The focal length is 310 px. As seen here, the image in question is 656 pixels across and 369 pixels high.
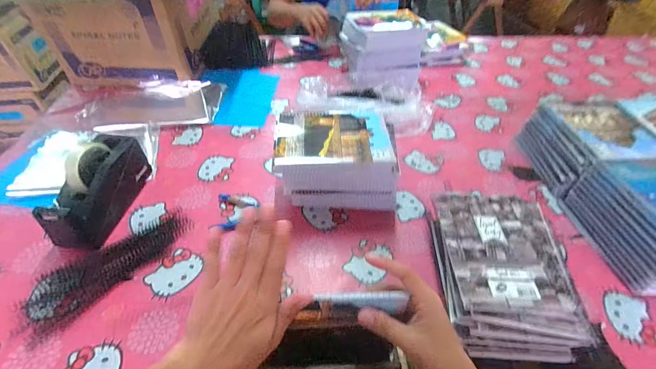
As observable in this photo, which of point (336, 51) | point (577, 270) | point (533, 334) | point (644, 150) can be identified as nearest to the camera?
point (533, 334)

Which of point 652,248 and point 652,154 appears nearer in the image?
point 652,248

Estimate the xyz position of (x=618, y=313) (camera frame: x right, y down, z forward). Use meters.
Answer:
(0.455, 0.202, 0.492)

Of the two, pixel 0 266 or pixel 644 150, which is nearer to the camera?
pixel 0 266

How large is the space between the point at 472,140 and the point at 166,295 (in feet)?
2.470

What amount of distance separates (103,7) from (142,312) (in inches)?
29.32

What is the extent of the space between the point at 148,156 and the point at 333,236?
45.0 cm

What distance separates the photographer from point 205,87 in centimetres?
91.5

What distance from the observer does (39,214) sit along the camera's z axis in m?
0.483

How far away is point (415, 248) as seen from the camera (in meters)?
0.557

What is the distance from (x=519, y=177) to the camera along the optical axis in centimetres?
69.8

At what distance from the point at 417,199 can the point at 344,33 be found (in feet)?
1.897

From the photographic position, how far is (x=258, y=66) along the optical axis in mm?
1028

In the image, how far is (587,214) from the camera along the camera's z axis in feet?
1.920

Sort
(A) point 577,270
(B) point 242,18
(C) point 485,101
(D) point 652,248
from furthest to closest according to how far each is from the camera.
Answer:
(B) point 242,18
(C) point 485,101
(A) point 577,270
(D) point 652,248

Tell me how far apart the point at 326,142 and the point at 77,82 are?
33.29 inches

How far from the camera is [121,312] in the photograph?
1.519 ft

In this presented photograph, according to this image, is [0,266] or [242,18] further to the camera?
[242,18]

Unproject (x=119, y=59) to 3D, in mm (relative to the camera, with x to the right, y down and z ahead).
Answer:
(-573, -343, 862)

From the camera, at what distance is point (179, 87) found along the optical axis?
908mm

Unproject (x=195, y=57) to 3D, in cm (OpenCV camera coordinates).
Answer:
(-40.1, -38.4, 95.2)

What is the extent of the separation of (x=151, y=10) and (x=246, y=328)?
2.686ft

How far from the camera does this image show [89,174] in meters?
0.536
